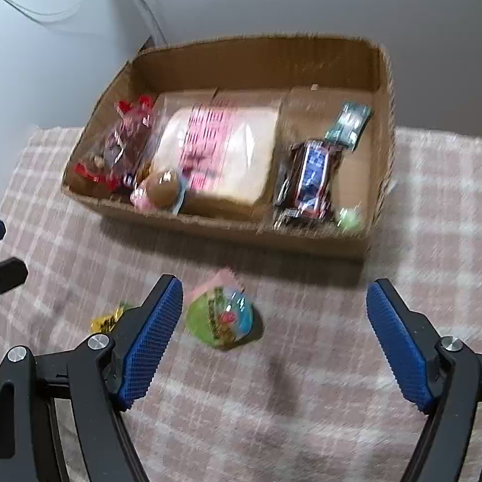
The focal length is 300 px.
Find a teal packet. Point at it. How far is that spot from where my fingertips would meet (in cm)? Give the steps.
Where the fingertips would meet: at (274, 285), depth: about 12.9 cm
Teal packet: at (350, 124), depth: about 24.1 cm
Forward = object depth - fingertip depth = 24.1 - 12.9 = 11.2 cm
Right of the fingertips: about 6.4 cm
Down from the fingertips: about -10.0 cm
Total distance = sqrt(forward^2 + right^2 + down^2) = sqrt(11.2^2 + 6.4^2 + (-10.0)^2) = 16.3 cm
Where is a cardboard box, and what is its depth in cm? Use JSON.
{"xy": [251, 53], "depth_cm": 25.5}
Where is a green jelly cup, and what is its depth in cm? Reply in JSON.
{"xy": [221, 316], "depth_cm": 19.0}
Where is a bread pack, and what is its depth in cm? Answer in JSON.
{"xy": [216, 151], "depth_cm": 21.8}
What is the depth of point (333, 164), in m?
0.227
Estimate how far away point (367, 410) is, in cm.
15.9
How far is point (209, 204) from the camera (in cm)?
21.5
